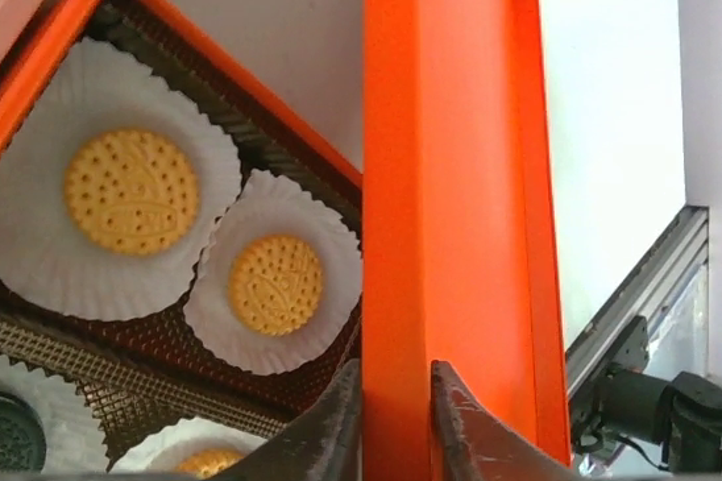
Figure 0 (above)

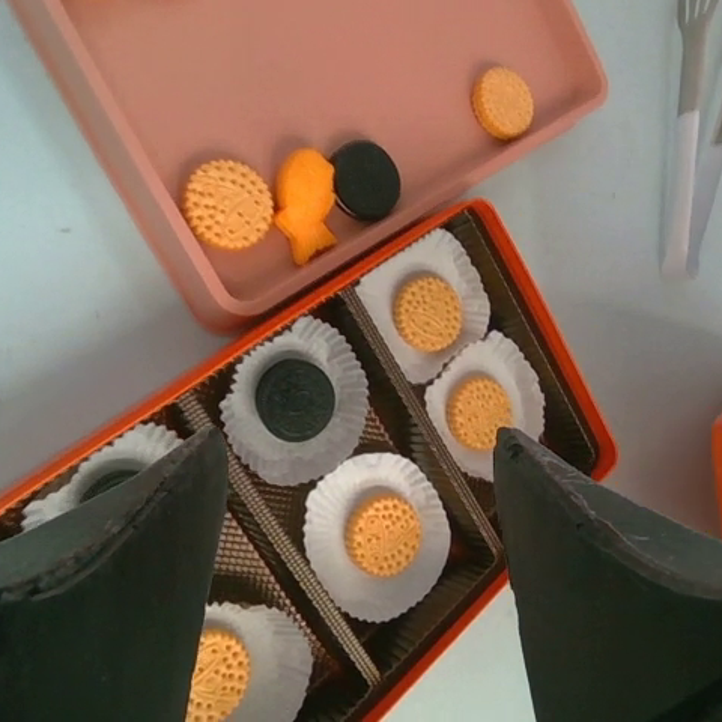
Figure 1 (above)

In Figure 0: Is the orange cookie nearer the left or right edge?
left
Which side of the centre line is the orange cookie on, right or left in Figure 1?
left
